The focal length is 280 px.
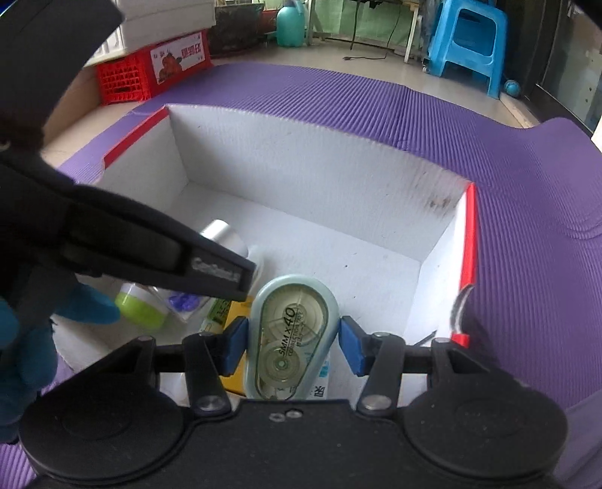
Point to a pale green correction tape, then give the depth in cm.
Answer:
[290, 331], 12.9 cm

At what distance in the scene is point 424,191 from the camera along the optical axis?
18.8 centimetres

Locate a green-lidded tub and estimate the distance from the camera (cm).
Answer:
[141,305], 18.4 cm

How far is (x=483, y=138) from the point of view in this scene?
0.487 m

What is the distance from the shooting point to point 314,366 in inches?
4.91

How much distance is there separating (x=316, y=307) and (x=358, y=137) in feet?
0.401

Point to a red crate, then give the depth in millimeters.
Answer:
[124, 81], 563 millimeters

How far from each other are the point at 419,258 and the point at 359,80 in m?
0.630

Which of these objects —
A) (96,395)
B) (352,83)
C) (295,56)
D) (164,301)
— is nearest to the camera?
(96,395)

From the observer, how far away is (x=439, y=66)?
33.16 inches

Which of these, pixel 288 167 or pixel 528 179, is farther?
pixel 528 179

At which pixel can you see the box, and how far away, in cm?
(301,158), 21.6 cm

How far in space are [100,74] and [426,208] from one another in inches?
36.14

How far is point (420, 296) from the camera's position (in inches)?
8.18

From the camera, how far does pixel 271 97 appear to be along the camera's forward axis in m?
0.532

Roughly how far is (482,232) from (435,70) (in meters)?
0.977

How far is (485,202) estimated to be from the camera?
344 millimetres

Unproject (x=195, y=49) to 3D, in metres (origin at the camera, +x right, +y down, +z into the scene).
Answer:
(-0.319, -0.656, 0.674)

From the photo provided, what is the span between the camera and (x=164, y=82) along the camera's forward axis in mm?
621

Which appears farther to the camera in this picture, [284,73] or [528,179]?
[284,73]

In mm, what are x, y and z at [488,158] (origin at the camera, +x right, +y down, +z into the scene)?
(381, -192, 431)
